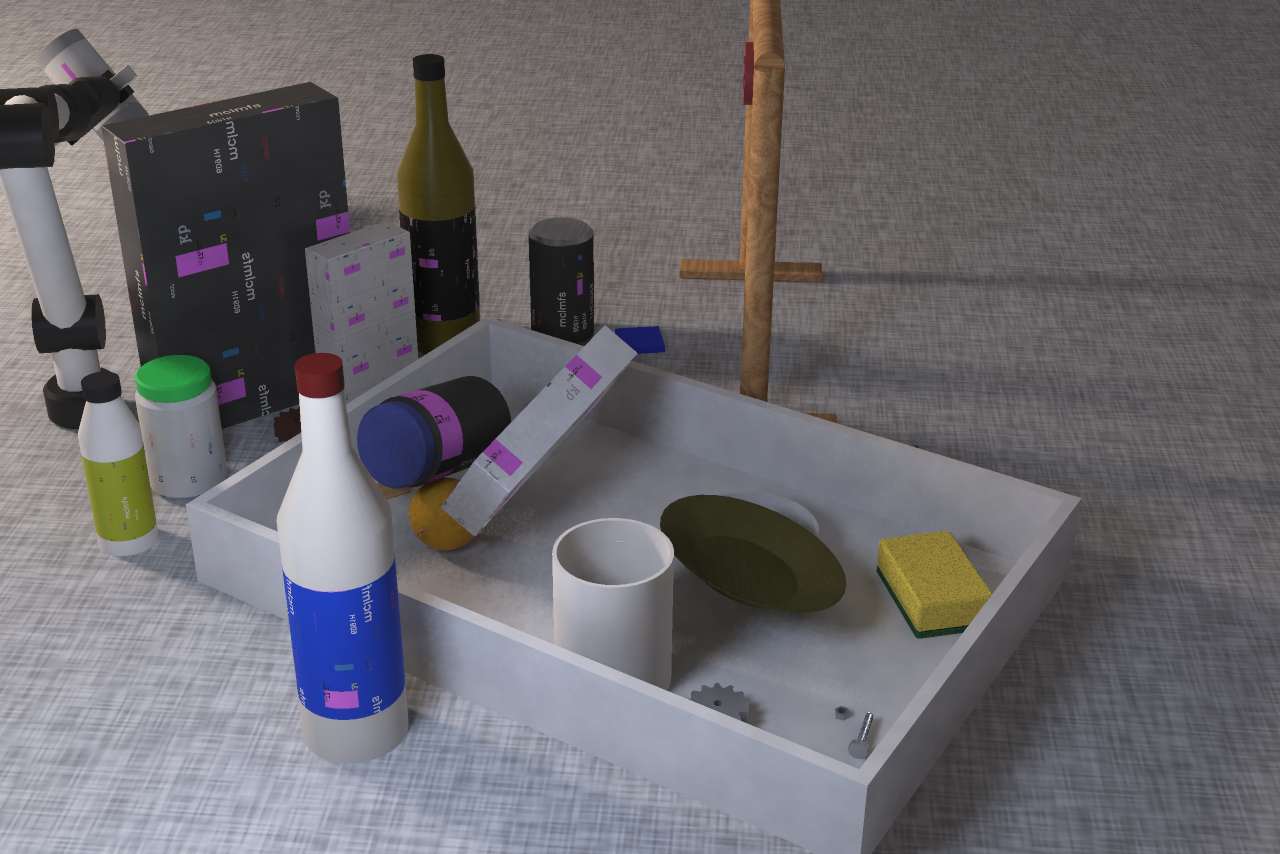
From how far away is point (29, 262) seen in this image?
4.799 feet

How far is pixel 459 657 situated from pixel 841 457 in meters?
0.41

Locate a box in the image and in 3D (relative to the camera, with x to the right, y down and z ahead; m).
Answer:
(537, 431), at (-0.082, 0.004, 1.333)

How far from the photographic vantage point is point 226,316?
1.53 meters

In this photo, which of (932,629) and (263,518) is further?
(263,518)

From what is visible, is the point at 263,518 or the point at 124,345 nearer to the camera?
the point at 263,518

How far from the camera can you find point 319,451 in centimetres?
107.2

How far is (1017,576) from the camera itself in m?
1.25

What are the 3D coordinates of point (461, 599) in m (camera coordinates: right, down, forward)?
(-0.144, 0.139, 1.340)

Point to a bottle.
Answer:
[115, 469]

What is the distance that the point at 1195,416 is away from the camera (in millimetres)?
1611

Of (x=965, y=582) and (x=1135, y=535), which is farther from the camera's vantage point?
(x=1135, y=535)

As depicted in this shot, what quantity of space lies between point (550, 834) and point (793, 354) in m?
0.73

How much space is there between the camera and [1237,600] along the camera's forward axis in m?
1.35

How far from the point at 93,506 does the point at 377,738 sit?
37.1cm

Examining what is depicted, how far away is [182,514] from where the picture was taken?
1.45 metres

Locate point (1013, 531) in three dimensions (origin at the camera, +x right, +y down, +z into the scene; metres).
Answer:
(0.311, 0.087, 1.381)

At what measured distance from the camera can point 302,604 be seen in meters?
1.11

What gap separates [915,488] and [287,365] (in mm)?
609
